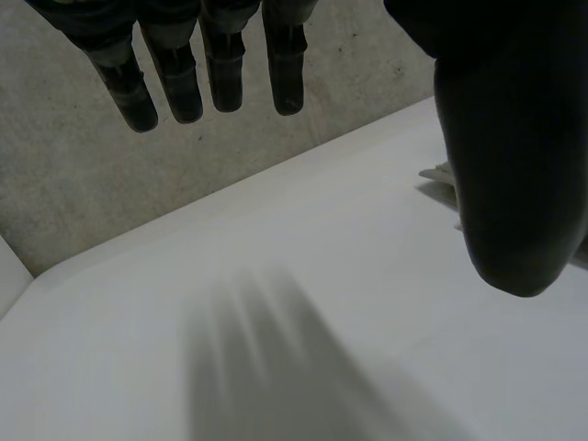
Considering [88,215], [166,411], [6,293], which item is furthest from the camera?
[88,215]

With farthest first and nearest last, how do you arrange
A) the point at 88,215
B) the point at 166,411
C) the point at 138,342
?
1. the point at 88,215
2. the point at 138,342
3. the point at 166,411

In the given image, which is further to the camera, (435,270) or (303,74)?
(303,74)

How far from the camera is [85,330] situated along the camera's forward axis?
1.175ft

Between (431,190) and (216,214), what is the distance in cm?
31.5

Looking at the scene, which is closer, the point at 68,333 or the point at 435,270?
the point at 435,270

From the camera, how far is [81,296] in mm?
444

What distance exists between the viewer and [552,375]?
0.17 metres

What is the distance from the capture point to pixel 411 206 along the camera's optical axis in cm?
35.0

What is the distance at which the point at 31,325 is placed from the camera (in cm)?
42.0

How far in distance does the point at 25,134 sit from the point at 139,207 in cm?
20.0

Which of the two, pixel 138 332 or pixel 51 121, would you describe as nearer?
pixel 138 332

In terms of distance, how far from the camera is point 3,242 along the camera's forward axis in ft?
1.88

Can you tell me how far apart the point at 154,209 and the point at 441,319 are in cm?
56.4

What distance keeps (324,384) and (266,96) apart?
570 mm

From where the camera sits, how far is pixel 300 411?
0.625 feet

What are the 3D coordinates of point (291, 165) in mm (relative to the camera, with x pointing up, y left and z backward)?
(105, 6, -654)

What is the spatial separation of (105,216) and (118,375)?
16.97 inches

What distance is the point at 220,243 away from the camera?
1.429 feet

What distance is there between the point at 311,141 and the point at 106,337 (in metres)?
0.51

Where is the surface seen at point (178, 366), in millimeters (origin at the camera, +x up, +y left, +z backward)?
(-102, 83, -257)

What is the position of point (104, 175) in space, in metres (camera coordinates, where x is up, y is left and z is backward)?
(0.081, 0.326, -0.613)

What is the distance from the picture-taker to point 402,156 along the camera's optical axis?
482 millimetres
